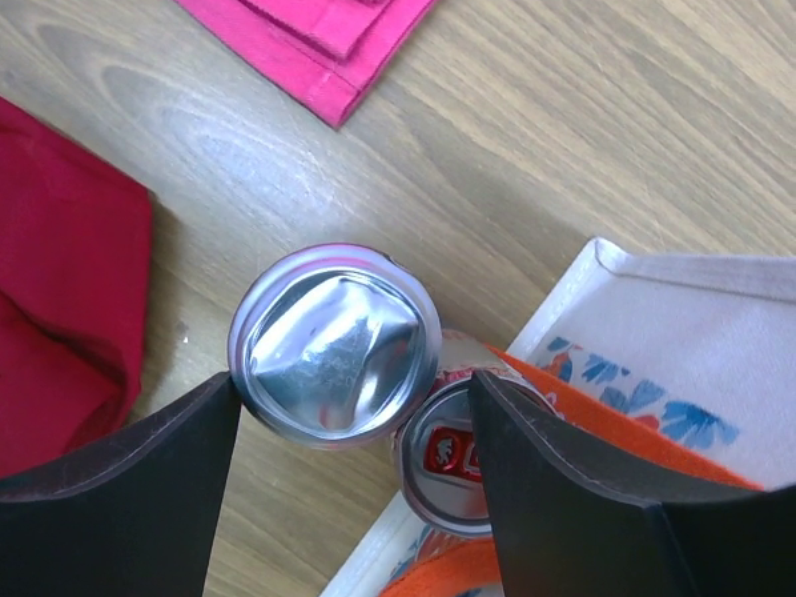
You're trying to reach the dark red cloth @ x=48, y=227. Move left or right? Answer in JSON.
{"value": "left"}

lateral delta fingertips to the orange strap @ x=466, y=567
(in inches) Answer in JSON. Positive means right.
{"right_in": 1.3}

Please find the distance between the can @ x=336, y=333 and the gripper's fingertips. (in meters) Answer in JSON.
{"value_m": 0.023}

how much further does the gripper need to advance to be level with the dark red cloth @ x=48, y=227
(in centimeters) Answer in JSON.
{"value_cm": 11.2}

